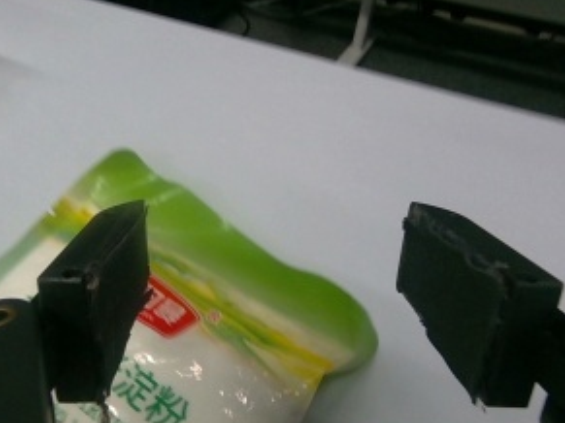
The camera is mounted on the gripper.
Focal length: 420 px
Query: Kindly provide the distance between the white table at 364,125 and the food pouch at 210,365. In cm, please. Leave out the unit.
Result: 20.1
Query: Kindly provide the distance between the spot at pixel 263,336 and the spot at pixel 325,218. In cm, please. Leave out the unit.
Result: 9.1
Query: Kindly provide the distance between the spot at pixel 468,24 and the spot at pixel 45,80. In cm, please. Leave out the unit.
Result: 202.5
Query: Kindly provide the distance between the spot at pixel 531,18 and the spot at pixel 49,247. In cm, please. Leave out the unit.
Result: 167.2
Query: distance from camera to the food pouch at 210,365, in cm? Leave out the unit.
Result: 13.6
